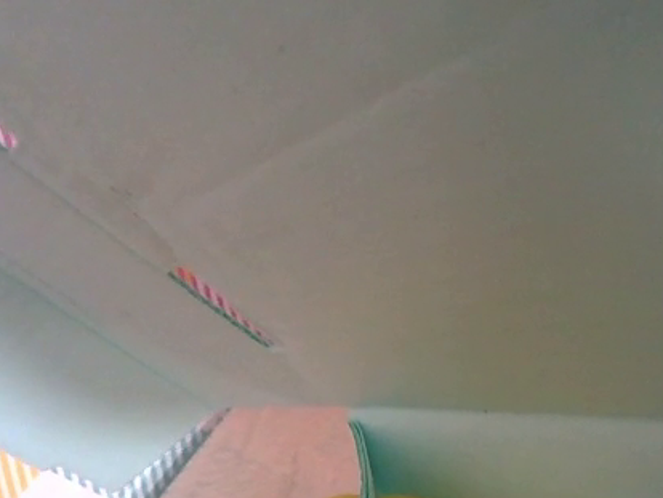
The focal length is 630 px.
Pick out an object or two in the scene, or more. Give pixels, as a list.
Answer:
- paper box (508, 144)

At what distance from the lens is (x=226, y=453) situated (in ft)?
1.451

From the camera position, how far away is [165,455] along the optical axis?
506 mm

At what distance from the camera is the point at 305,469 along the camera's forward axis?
0.358 metres

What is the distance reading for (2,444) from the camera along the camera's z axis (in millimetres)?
466

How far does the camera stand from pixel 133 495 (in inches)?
19.89
